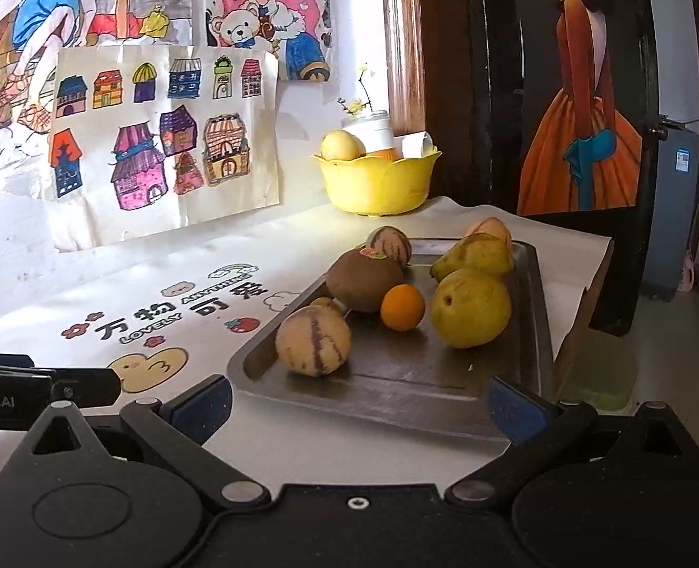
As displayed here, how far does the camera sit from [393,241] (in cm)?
39.4

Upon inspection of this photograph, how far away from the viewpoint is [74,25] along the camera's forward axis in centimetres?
31.2

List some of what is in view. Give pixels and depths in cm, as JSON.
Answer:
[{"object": "small orange", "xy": [403, 308], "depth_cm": 28.6}, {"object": "pale fruit", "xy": [341, 146], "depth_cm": 54.2}, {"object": "brown kiwi", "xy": [365, 282], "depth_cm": 30.9}, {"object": "dark metal tray", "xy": [407, 384], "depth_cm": 23.8}, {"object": "flower sprig", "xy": [356, 107], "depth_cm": 64.2}, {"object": "yellow bowl", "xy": [378, 184], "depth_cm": 56.2}]

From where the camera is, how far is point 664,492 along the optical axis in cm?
4.3

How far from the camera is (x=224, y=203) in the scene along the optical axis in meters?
0.55

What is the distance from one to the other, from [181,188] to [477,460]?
1.589 ft

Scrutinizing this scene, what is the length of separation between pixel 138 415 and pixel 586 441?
101 millimetres

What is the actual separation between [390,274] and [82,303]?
338 millimetres

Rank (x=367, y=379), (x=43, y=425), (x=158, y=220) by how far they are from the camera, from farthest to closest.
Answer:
(x=158, y=220)
(x=367, y=379)
(x=43, y=425)

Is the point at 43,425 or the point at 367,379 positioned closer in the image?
the point at 43,425

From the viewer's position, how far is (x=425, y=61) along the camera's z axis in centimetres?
62.0

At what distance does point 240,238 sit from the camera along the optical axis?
55.6 cm

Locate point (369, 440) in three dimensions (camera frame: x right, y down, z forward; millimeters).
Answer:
(10, 83, 196)

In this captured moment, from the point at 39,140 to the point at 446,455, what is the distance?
1.682ft

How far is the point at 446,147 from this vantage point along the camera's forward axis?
73.3cm

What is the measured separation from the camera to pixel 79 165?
1.258 ft

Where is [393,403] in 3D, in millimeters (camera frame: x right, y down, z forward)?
(25, 68, 216)

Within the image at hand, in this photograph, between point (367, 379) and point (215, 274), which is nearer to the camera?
point (367, 379)
